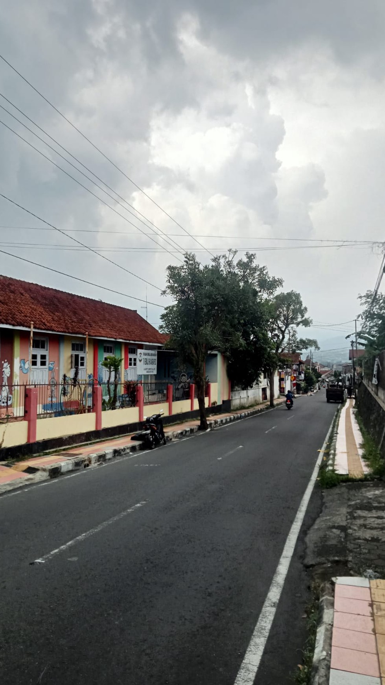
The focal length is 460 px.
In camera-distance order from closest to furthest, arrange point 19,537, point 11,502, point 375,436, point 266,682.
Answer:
point 266,682, point 19,537, point 11,502, point 375,436

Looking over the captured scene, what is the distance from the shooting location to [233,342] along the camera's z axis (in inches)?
821

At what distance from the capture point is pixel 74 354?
20.1m

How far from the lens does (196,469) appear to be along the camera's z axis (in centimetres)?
1067

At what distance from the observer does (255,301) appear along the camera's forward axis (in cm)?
2172

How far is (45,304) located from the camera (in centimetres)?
2017

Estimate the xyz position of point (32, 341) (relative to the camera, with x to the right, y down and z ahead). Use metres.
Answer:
(-5.98, -0.02, 17.22)

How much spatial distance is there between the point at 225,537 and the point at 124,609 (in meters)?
2.19

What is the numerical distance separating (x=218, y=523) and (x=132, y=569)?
1934 millimetres

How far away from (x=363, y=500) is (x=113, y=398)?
10.8m

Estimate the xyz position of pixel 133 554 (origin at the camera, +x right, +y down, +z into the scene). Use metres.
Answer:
(-0.68, 2.46, 5.36)

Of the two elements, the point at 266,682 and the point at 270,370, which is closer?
the point at 266,682

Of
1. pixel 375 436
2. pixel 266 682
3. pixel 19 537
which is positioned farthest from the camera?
pixel 375 436

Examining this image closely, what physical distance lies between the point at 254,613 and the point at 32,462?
8.30 meters

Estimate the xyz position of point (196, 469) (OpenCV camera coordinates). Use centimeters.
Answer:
(8, 292, 1057)

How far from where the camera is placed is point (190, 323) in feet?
65.8

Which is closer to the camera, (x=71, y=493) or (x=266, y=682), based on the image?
(x=266, y=682)

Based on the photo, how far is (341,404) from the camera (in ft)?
144

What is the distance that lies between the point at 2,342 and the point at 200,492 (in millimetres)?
10593

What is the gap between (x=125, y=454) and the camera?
13.6 m

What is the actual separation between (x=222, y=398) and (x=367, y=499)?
2327cm

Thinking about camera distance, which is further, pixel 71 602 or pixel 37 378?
pixel 37 378

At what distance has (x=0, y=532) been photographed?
243 inches
